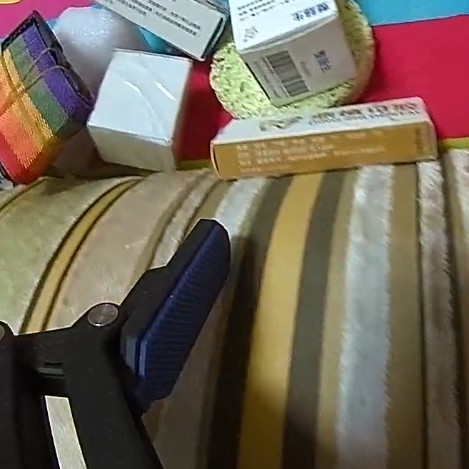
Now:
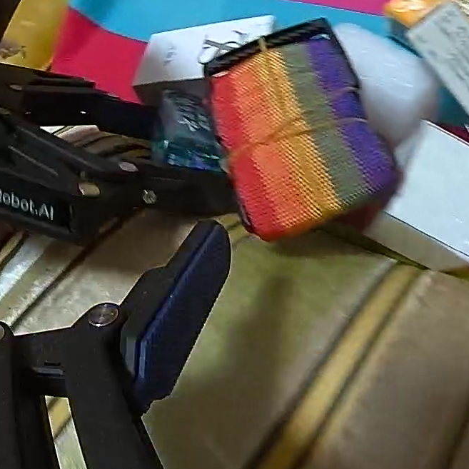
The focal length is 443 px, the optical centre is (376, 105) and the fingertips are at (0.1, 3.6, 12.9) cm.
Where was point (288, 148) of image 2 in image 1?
[15, 108]
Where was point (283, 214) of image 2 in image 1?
[22, 158]
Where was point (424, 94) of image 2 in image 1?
[117, 32]
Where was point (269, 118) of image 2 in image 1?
[3, 94]
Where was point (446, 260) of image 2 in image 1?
[154, 152]
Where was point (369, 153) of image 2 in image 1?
[61, 86]
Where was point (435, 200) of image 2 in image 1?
[128, 103]
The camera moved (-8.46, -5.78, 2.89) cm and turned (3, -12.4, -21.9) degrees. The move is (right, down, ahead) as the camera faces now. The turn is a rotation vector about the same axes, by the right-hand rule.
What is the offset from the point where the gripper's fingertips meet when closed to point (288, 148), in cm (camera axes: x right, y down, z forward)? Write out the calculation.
Match in image 1: (15, 108)
Lens distortion: too large to triangulate
Depth by eye ≈ 14.8 cm
Right of the camera = (x − centre x) × depth / focal length = (288 − 376) × 14.8 / 443 = -2.9 cm
Down from the camera = (y − centre y) × depth / focal length = (148 − 105) × 14.8 / 443 = 1.4 cm
From the fingertips = (right, down, depth) − fingertips = (-2.9, 1.4, 14.8) − (0.1, 3.6, 12.9) = (-3.0, -2.2, 1.9) cm
Between the fingers? no
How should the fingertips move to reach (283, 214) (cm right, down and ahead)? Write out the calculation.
Match in image 1: (22, 158)
Lens distortion: too large to triangulate
Depth by eye ≈ 14.0 cm
Right of the camera ≈ -3.1 cm
Down from the camera ≈ 3.6 cm
From the fingertips = (right, down, depth) − fingertips = (-3.1, 3.6, 14.0) − (0.1, 3.6, 12.9) = (-3.2, 0.0, 1.1) cm
Between the fingers? maybe
